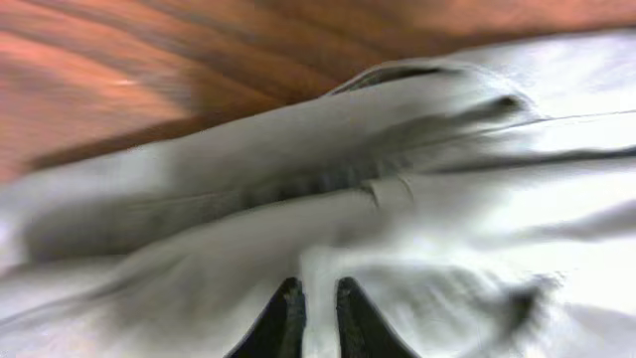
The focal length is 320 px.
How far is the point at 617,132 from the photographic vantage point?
0.132 meters

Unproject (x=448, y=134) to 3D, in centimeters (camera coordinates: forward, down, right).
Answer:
(12.4, -1.7, 5.0)

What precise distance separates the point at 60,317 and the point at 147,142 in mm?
71

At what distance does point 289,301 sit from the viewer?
7.5 cm

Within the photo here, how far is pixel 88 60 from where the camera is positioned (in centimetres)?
10.4

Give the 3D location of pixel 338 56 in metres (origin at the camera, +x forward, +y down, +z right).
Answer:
(0.116, -0.044, 0.006)

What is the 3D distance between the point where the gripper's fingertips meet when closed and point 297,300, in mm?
15

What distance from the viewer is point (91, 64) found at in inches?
4.12

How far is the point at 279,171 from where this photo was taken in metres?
0.120

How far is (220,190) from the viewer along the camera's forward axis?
11.8 cm

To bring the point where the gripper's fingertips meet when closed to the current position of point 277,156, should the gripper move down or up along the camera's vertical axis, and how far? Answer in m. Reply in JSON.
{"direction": "up", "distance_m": 0.042}

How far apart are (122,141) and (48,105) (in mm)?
25

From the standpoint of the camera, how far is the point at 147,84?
0.109m

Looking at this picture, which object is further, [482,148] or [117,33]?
[482,148]

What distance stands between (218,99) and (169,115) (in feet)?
0.058

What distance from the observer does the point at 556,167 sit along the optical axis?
13.1cm

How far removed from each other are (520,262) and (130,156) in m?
0.161

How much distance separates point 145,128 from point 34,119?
0.035m

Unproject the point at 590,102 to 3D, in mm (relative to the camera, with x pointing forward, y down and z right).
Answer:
(127, -31, 108)

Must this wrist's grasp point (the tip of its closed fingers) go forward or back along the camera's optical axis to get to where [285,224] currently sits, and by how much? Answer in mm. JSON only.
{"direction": "forward", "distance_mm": 24}

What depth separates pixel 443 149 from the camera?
0.126 metres

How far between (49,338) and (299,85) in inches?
5.12

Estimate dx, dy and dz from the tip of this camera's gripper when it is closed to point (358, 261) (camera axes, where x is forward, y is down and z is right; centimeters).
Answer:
(2.9, -0.2, 1.5)
